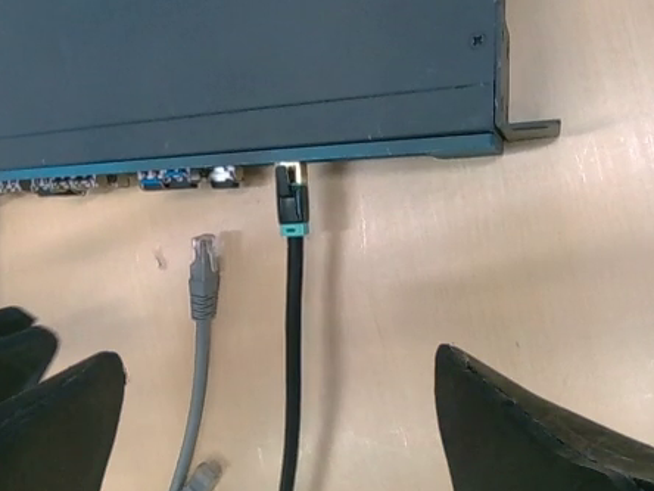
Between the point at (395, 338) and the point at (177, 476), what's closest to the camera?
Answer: That's the point at (395, 338).
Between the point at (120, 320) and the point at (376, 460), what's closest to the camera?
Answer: That's the point at (376, 460).
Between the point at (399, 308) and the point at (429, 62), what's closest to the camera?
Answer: That's the point at (429, 62).
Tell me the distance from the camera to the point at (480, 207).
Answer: It's about 9.5 inches away.
